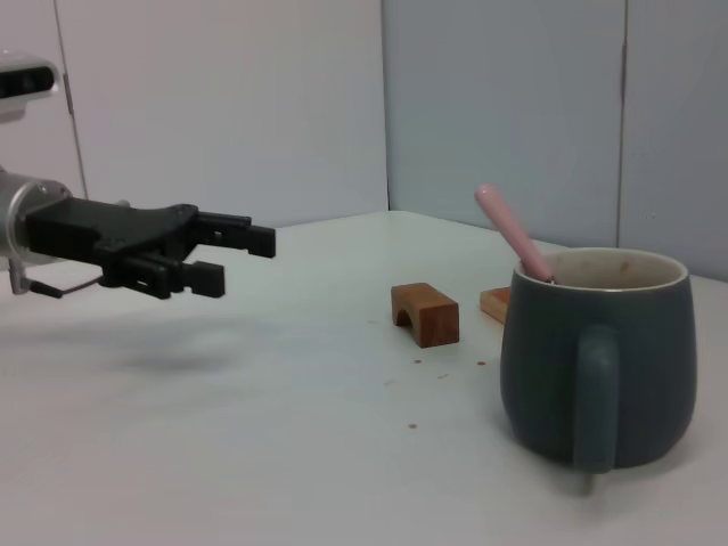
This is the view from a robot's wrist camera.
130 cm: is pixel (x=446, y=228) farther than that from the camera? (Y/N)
N
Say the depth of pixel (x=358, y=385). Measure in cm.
42.4 cm, roughly.
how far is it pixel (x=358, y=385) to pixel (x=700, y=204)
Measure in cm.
Approximately 36.6 cm.
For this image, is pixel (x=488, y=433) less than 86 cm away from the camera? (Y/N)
Y
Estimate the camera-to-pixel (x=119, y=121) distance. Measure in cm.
82.2 cm or so.
